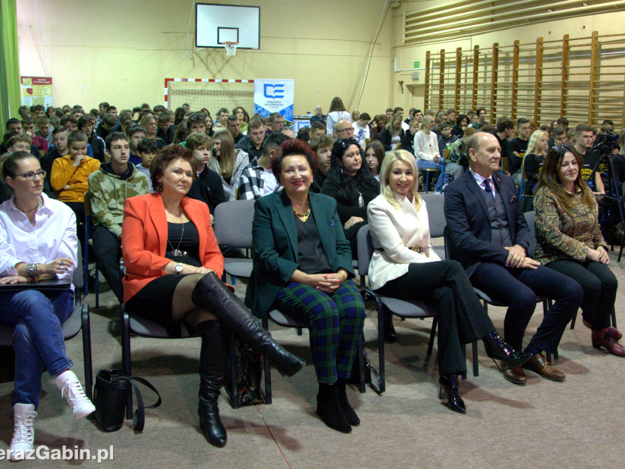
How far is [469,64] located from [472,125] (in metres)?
3.49

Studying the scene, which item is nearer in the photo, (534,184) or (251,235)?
(251,235)

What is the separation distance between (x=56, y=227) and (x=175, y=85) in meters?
12.3

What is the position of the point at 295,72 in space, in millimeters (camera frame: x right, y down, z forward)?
(-448, -4212, 15389)

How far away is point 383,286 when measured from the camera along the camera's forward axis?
9.34ft

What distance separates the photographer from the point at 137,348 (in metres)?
3.19

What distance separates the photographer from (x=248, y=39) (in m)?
14.1

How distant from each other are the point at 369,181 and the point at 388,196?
1.05 metres

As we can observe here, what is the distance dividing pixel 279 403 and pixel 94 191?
6.45ft

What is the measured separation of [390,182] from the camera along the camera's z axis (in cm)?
300

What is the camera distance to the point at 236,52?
14.9 m

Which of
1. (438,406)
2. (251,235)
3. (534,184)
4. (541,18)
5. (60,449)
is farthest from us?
(541,18)

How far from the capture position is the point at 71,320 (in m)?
2.46

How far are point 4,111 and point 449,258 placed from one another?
31.5 feet

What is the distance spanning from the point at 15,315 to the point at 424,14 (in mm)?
13477

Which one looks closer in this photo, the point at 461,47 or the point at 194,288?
the point at 194,288

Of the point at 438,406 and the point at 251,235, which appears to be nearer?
the point at 438,406

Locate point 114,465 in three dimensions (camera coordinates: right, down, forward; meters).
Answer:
(-0.71, 0.83, 2.12)

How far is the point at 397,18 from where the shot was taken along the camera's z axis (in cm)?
1545

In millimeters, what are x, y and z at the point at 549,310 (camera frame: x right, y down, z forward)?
(1163, 373, 2917)

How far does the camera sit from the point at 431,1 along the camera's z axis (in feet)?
44.9

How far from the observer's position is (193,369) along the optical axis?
9.69ft

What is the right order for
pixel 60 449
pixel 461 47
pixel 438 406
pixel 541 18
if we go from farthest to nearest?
pixel 461 47 → pixel 541 18 → pixel 438 406 → pixel 60 449
